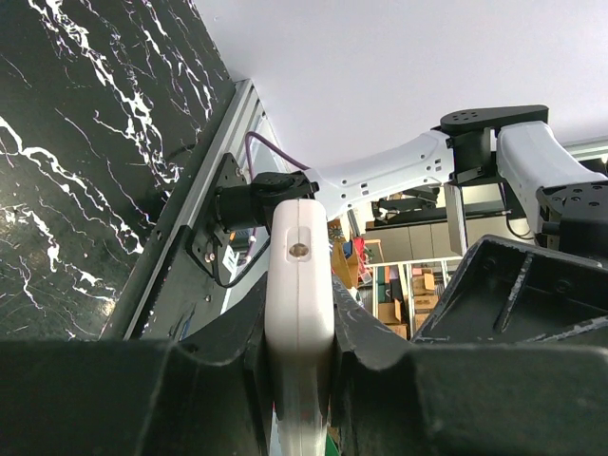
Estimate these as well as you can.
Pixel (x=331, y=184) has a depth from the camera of 471 millimeters.
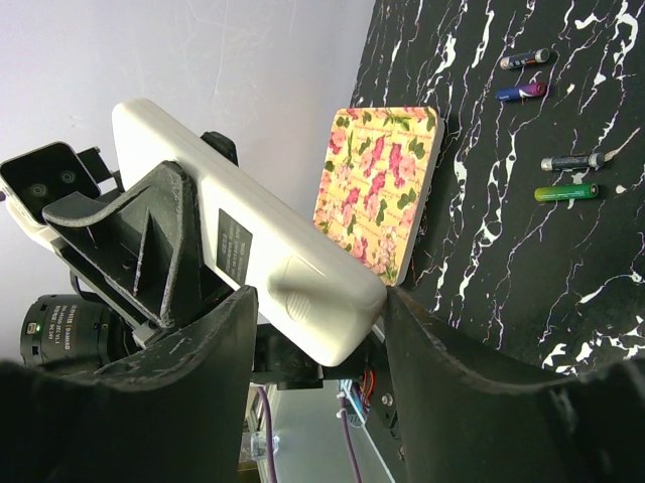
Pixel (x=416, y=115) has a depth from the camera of 459 millimeters.
